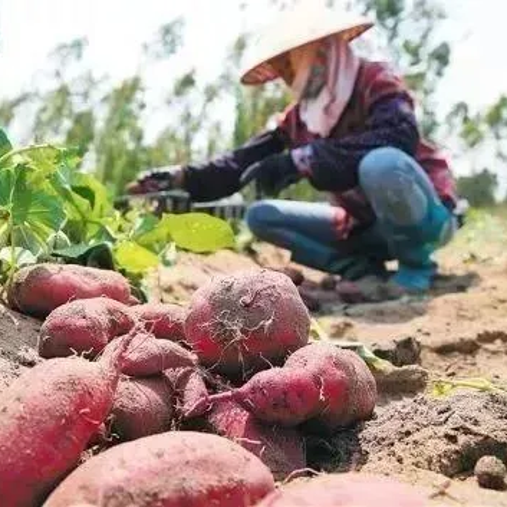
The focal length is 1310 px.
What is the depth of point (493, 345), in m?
1.697
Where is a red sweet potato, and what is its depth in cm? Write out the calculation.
Pixel: (346, 493)
Edges: (257, 504), (427, 493)
Size in the image = sqrt((427 - 257)**2 + (504 - 493)**2) = 170 px
Physical size ~ 12.4 cm
Depth = focal length * physical size / size in the image = 1310 * 12.4 / 170 = 95.6 cm
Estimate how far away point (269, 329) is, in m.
1.095
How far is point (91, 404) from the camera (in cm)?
101.6
